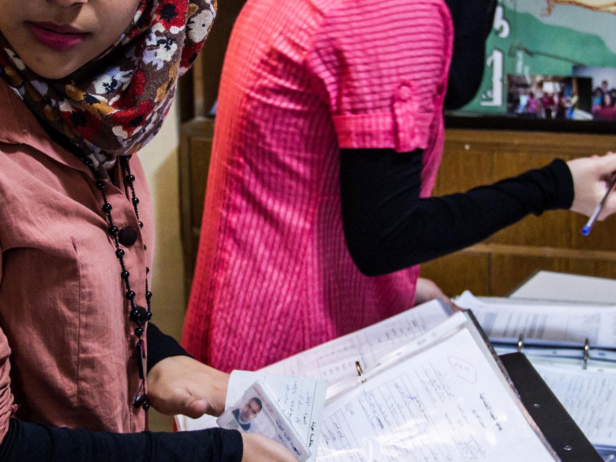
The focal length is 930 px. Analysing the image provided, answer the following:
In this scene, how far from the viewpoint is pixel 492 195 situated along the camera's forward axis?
1350 mm

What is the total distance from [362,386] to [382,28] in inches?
17.9

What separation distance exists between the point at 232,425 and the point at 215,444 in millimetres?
47

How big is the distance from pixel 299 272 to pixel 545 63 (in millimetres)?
1288

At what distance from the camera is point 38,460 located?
0.75m

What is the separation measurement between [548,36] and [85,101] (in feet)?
5.72

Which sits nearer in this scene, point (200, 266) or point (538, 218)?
point (200, 266)

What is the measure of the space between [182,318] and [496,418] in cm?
197

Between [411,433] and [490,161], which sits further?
[490,161]

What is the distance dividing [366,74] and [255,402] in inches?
19.4

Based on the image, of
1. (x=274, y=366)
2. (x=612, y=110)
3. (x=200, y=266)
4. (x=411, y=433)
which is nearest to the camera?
(x=411, y=433)

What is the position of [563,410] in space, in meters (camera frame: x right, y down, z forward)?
(0.29, 0.20, 1.05)

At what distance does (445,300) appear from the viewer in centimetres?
134

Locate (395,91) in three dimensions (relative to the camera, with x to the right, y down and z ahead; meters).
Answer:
(0.11, -0.18, 1.17)

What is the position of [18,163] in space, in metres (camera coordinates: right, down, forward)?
(-0.24, -0.06, 0.77)

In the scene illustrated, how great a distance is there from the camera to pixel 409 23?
1172 mm

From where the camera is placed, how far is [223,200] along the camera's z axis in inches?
52.5

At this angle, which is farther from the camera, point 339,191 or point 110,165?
point 339,191

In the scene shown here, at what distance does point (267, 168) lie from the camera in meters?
1.29

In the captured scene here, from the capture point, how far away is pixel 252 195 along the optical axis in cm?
130

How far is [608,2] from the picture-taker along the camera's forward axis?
2.26 m

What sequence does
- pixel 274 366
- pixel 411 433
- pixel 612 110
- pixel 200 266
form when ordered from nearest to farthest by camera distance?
pixel 411 433
pixel 274 366
pixel 200 266
pixel 612 110

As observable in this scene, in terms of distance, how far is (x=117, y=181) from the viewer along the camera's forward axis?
0.94 meters
